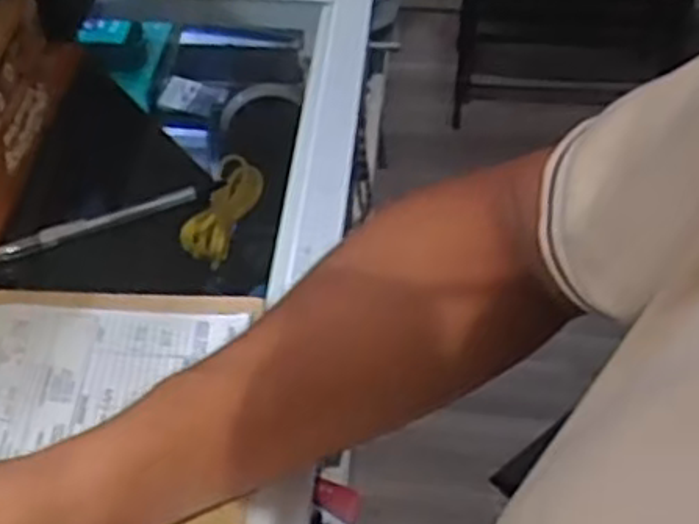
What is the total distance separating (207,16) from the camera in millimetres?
801

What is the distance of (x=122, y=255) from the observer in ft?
2.528

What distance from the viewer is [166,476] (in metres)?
0.351

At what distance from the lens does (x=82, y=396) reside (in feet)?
1.505

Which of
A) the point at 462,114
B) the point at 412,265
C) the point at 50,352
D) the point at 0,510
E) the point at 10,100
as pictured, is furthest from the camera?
the point at 462,114

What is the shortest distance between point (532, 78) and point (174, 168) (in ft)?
5.845

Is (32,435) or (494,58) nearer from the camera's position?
(32,435)

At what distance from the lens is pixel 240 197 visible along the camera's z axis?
0.856 meters

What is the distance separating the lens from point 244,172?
86.9 cm

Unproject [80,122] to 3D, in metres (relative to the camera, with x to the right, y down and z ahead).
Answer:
(-0.239, -0.124, 0.780)

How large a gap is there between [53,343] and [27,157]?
16.1 centimetres

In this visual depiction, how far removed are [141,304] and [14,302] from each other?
72 mm

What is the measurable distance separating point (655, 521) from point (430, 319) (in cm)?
17.6

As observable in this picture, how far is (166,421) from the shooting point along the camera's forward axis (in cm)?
35.8

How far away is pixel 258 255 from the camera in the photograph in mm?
840

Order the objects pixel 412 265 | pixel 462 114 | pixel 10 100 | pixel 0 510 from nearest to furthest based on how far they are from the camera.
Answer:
pixel 0 510 → pixel 412 265 → pixel 10 100 → pixel 462 114

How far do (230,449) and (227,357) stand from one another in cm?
4.0

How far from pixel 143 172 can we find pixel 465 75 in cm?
163.7

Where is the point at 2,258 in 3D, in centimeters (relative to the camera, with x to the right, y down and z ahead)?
(-20.9, -0.1, 52.8)

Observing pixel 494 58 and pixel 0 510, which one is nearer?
pixel 0 510

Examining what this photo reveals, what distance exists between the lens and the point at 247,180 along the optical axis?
0.870 metres

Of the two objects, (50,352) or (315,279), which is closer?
(315,279)

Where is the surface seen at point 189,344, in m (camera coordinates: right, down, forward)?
(-0.086, 0.045, 0.485)
